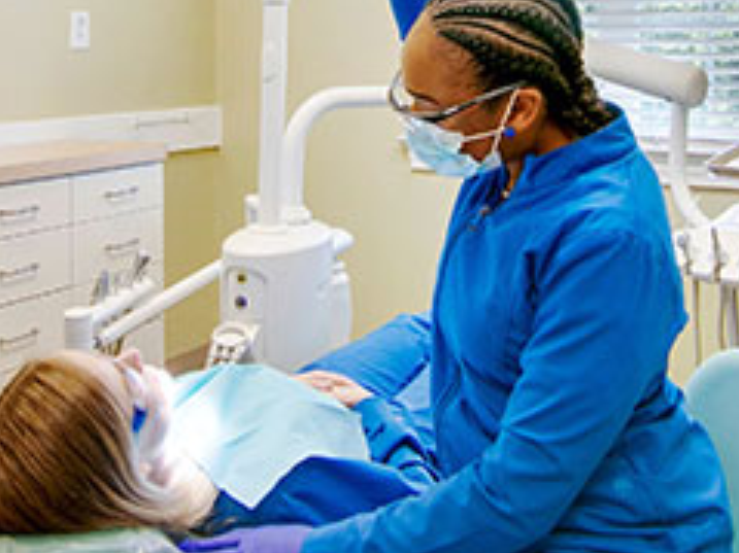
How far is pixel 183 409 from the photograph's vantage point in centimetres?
146

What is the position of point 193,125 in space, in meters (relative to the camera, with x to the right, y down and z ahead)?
(-0.60, -0.52, 3.64)

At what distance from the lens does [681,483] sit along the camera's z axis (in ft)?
3.48

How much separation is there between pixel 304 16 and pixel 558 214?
8.72 ft

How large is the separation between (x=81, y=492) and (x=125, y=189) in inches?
66.8

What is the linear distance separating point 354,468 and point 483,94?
0.51m

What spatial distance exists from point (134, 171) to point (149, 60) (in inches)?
30.9

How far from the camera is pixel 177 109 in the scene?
3571 mm

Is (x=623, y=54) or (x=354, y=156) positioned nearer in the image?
(x=623, y=54)

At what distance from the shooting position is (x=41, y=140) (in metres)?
3.05

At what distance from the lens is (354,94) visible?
2068 millimetres

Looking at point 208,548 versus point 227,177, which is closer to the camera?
point 208,548

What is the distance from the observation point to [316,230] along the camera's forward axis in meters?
2.09

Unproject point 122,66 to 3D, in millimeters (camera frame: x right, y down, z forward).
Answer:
(-771, -658, 3328)

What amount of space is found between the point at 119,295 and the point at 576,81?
998mm

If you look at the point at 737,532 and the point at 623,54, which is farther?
the point at 623,54

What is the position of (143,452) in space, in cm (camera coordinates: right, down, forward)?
(-27, 21, 128)

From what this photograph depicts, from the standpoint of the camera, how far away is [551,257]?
1.02 metres

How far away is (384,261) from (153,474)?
7.44 ft

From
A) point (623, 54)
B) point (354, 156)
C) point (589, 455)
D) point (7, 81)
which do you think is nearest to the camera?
point (589, 455)

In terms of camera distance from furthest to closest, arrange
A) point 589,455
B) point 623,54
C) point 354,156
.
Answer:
point 354,156 → point 623,54 → point 589,455

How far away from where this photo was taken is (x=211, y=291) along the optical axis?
384cm

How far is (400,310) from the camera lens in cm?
348
